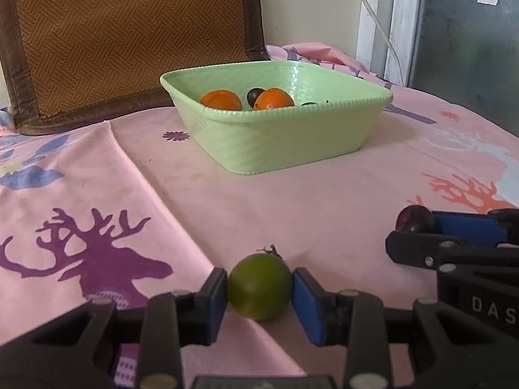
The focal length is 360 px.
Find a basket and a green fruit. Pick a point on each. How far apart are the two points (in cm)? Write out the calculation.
Basket: pixel (248, 141), depth ≈ 23.9 cm
Green fruit: pixel (260, 278), depth ≈ 14.2 cm
Gap in the image plane ≈ 7.1 cm
Depth gap = 23.9 - 14.2 = 9.7 cm
Distance = √(gap in the image plane² + depth gap²) = √(7.1² + 9.7²) = 12.0 cm
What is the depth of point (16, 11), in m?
0.326
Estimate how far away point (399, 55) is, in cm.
61.2
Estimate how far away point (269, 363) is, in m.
0.134
